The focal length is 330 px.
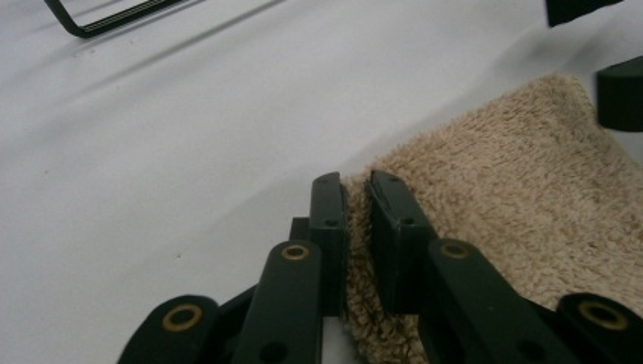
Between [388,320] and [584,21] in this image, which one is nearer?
[388,320]

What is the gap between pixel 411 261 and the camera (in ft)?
0.232

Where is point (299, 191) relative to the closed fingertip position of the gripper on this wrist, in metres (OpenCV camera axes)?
(-0.018, -0.004, 0.005)

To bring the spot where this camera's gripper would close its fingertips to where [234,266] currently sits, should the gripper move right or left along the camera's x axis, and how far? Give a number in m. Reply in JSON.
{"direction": "left", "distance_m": 0.037}

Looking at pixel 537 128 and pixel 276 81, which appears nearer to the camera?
pixel 537 128

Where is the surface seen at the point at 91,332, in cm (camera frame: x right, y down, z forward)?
(-6.5, 4.2, 9.1)

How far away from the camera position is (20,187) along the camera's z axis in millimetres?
105

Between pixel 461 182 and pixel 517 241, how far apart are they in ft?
0.074

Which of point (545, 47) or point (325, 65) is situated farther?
point (545, 47)

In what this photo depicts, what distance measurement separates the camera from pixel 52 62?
0.416 feet

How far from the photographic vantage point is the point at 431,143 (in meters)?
0.108

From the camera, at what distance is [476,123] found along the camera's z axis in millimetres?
114

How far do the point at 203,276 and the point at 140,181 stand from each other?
40 millimetres

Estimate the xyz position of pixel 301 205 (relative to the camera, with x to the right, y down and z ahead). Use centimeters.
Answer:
(-0.7, 0.8, 11.6)

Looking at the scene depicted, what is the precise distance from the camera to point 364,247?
9.1 centimetres

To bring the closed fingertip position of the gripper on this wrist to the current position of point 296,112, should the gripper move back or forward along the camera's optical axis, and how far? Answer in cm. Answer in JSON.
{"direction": "forward", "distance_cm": 1.9}

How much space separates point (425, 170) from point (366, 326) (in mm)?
49

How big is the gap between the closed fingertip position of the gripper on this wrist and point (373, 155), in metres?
0.026

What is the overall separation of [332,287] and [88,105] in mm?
114

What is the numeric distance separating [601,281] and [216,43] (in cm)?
16.1

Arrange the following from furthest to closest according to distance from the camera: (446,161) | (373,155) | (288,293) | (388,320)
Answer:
(373,155) > (446,161) > (388,320) > (288,293)

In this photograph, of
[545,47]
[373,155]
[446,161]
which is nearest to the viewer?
[446,161]

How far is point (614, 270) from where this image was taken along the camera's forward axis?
9.2cm

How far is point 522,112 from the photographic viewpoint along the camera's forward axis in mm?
117

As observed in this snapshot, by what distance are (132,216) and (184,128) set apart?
0.037 metres

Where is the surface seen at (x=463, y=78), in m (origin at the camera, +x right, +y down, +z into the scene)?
(0.067, -0.049, 0.155)

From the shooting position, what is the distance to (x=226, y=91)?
13.3 cm
